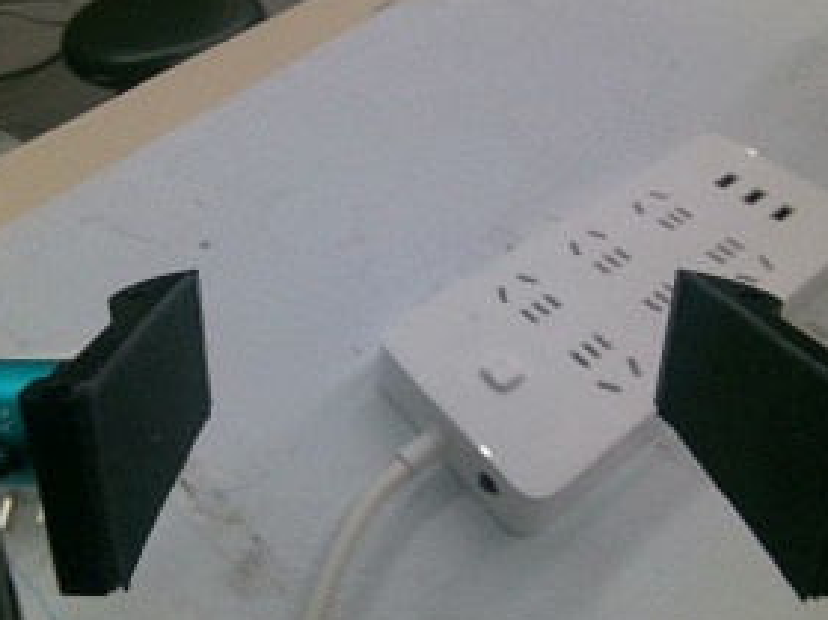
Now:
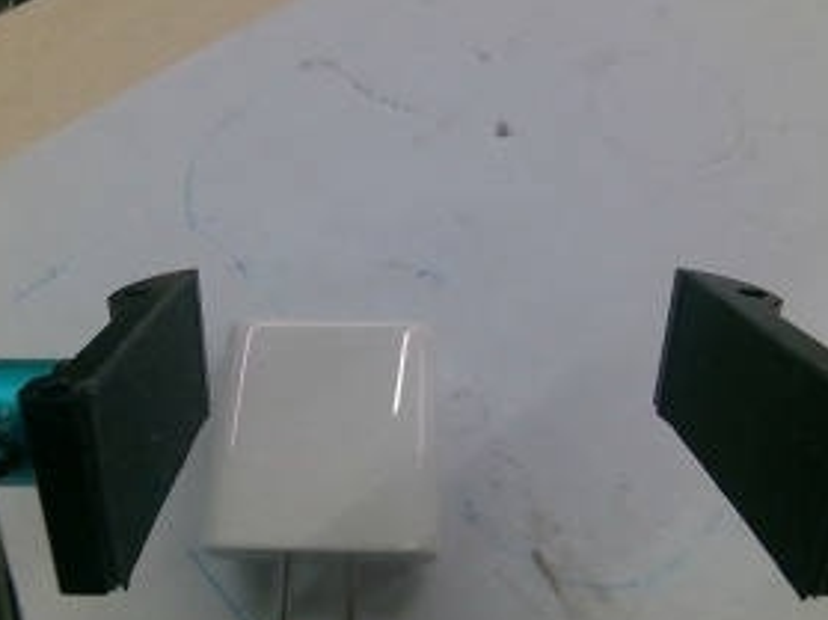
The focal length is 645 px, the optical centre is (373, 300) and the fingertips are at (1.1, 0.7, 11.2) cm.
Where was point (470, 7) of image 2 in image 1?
[196, 174]
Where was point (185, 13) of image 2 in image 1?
[13, 199]
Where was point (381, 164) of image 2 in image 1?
[122, 274]
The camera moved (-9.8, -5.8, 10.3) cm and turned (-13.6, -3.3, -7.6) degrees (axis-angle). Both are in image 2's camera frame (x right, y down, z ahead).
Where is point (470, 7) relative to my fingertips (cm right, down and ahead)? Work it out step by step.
Same point in image 1: (196, 174)
Lens distortion: small
Corrected for the turn = (196, 174) rotated by (13.6, 3.3, 7.6) degrees = (252, -15)
Parallax in x = 252 - 470 = -218 px
Pixels from centre = 252 - 373 = -121 px
Depth = (focal length * move right - pixels from centre * move ahead) / parallax = (645 * (-9.8) - (-121) * 10.3) / (-218) = (-6321 - (-1246.3)) / (-218) = -5074.7 / (-218) = 23.3 cm
Right of the camera = (x - centre x) * depth / focal length = (470 - 373) * 23.3 / 645 = 3.5 cm
Down from the camera = (y - centre y) * depth / focal length = (7 - 300) * 23.3 / 645 = -10.6 cm
From the fingertips = (right, down, depth) - fingertips = (3.5, -10.6, 23.3) - (1.1, 0.7, 11.2) = (2.4, -11.3, 12.1) cm
Is that point where the fingertips would close? no
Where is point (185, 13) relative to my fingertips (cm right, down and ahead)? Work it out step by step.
Same point in image 1: (13, 199)
Lens distortion: small
Corrected for the turn = (13, 199) rotated by (13.6, 3.3, 7.6) degrees = (62, -9)
Parallax in x = 62 - 185 = -123 px
Pixels from centre = 62 - 373 = -311 px
Depth = (focal length * move right - pixels from centre * move ahead) / parallax = (645 * (-9.8) - (-311) * 10.3) / (-123) = (-6321 - (-3203.3)) / (-123) = -3117.7 / (-123) = 25.3 cm
Right of the camera = (x - centre x) * depth / focal length = (185 - 373) * 25.3 / 645 = -7.4 cm
Down from the camera = (y - centre y) * depth / focal length = (13 - 300) * 25.3 / 645 = -11.3 cm
From the fingertips = (right, down, depth) - fingertips = (-7.4, -11.3, 25.3) - (1.1, 0.7, 11.2) = (-8.5, -12.0, 14.1) cm
Is that point where the fingertips would close? no
